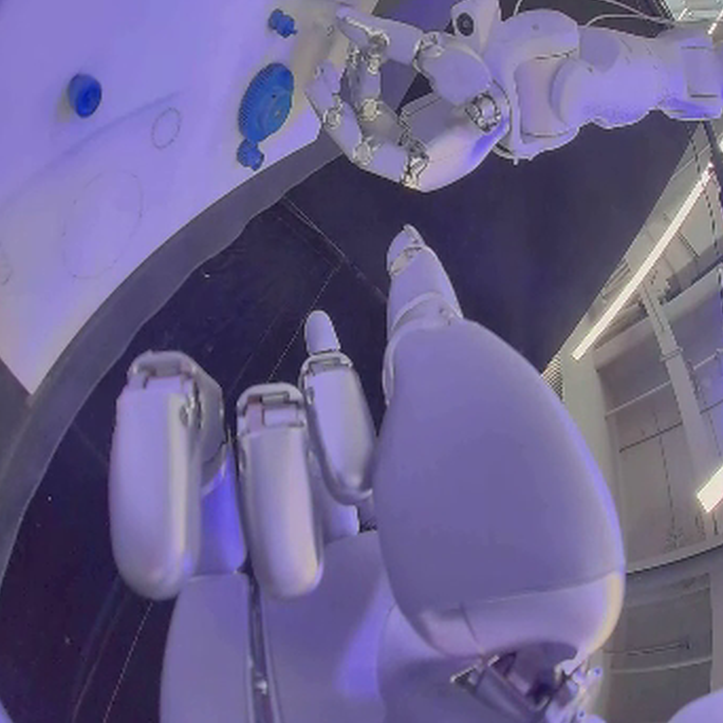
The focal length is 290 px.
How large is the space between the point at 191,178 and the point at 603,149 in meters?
1.085

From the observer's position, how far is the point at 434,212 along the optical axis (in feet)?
2.766

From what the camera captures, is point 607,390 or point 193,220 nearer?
point 193,220

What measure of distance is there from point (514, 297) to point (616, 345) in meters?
2.224

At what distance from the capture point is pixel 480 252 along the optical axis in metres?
0.884

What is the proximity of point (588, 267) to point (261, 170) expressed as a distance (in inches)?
43.33

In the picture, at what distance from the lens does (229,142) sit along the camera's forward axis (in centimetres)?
21.5

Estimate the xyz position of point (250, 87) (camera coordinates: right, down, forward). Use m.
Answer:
(-0.096, -0.175, 0.186)

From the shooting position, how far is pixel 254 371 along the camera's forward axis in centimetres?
81.1

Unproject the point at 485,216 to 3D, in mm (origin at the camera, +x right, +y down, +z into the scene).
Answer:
(388, -377, 818)

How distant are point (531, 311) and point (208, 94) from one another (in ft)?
3.629

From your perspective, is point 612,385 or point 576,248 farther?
point 612,385

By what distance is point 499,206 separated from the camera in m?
0.791

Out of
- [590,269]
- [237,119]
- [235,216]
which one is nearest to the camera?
[237,119]

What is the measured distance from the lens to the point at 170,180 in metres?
0.180

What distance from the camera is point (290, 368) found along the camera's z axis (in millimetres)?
864

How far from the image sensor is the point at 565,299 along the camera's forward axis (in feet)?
2.990

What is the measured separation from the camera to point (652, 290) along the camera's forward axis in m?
1.559

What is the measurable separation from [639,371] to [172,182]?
10.549ft

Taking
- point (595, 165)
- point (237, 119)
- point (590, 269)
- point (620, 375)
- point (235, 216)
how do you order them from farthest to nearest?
point (620, 375) → point (590, 269) → point (595, 165) → point (235, 216) → point (237, 119)

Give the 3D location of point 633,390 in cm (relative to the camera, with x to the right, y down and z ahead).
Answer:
(248.8, 22.3, 187.3)

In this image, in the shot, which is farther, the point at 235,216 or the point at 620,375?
the point at 620,375

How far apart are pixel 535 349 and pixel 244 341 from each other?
1086mm
